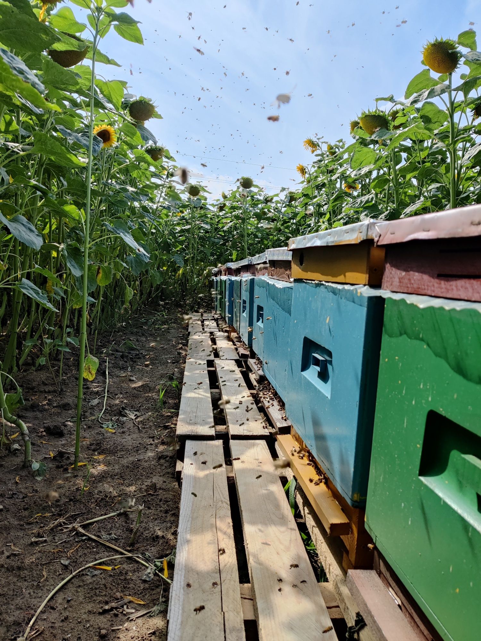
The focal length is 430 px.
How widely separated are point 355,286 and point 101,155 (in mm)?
2557

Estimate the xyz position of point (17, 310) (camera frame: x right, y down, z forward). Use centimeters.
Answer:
(-117, -5, 226)

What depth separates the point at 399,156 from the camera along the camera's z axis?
2.88 metres

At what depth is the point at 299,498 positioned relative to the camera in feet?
5.16

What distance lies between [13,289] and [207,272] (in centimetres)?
662

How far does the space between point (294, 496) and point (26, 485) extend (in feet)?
3.58

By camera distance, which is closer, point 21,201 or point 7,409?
point 7,409

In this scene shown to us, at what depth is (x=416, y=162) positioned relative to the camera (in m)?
2.76

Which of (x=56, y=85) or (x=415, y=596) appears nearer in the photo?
(x=415, y=596)

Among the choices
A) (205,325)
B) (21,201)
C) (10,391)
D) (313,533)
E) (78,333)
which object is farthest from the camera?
(205,325)

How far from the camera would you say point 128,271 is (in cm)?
491

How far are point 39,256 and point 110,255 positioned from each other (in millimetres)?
463

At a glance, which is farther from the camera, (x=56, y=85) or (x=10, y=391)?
(x=10, y=391)

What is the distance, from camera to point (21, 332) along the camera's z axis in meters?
2.82

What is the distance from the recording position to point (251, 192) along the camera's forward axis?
7.06 meters

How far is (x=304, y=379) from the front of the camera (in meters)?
1.56

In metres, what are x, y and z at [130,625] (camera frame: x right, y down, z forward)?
(-0.29, 0.81, 1.13)

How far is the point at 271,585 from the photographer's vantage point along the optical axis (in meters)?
1.13

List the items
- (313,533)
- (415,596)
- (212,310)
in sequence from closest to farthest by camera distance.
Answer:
(415,596), (313,533), (212,310)

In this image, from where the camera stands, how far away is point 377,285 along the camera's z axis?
108 cm

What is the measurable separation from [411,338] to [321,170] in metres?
3.64

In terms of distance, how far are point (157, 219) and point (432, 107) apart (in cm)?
310

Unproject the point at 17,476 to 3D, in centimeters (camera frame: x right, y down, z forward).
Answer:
(-94, 66, 180)
